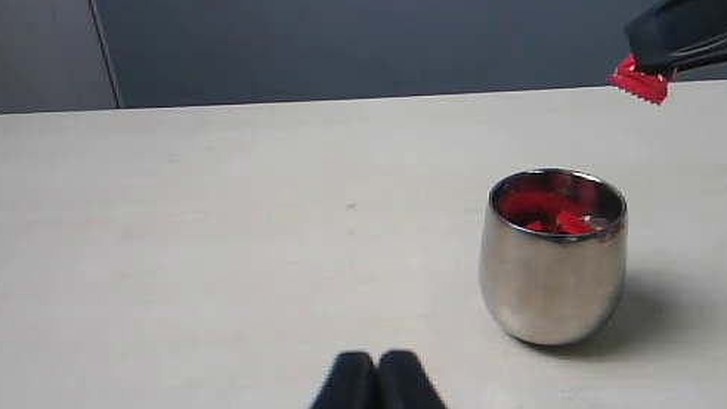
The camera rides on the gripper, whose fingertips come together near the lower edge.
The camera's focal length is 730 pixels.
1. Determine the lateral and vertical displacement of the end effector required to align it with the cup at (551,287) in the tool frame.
right: 9.4 cm, down: 9.6 cm
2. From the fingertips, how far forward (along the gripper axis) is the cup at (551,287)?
23.9 cm
